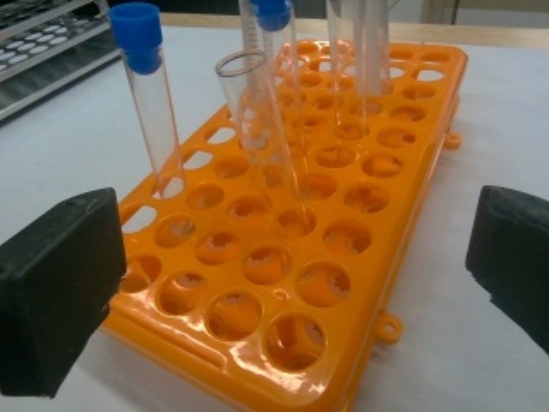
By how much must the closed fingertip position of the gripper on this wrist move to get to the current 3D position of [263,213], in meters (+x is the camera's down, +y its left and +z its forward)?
(-0.003, 0.012, 0.048)

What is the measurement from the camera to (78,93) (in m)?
0.388

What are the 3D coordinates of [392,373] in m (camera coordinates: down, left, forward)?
(0.069, -0.049, 0.155)

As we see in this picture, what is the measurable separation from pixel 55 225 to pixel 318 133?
14.4 centimetres

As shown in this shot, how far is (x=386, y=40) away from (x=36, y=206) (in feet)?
0.830

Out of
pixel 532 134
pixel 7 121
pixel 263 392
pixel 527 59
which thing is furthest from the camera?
pixel 7 121

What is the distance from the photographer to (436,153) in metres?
0.179

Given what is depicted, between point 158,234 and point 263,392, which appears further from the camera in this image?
point 158,234

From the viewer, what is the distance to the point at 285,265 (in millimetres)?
140

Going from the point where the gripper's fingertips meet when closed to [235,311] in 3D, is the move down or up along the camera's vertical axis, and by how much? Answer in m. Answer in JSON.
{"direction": "down", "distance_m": 0.030}

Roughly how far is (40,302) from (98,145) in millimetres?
279

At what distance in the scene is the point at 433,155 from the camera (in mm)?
174

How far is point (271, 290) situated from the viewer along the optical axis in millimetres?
129

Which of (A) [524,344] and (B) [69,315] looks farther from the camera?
(A) [524,344]

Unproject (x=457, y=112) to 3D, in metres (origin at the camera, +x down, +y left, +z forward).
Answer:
(-0.068, -0.133, 0.272)

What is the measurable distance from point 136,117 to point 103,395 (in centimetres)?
24.4

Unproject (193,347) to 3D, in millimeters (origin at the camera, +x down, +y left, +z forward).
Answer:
(45, 26, 119)

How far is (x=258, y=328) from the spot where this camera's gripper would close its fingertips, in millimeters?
35

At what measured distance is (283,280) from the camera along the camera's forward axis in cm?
13.1

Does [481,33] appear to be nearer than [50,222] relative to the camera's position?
No

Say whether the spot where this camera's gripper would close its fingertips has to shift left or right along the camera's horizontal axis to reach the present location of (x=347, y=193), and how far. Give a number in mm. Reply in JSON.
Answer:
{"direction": "right", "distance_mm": 24}

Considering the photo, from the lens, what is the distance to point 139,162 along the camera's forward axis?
0.283 meters

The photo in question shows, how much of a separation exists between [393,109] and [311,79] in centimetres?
6.2

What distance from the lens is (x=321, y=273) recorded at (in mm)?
132

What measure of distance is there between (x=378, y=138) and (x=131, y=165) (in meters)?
0.187

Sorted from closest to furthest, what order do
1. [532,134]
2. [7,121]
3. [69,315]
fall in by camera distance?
[69,315] < [532,134] < [7,121]

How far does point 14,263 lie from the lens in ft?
0.195
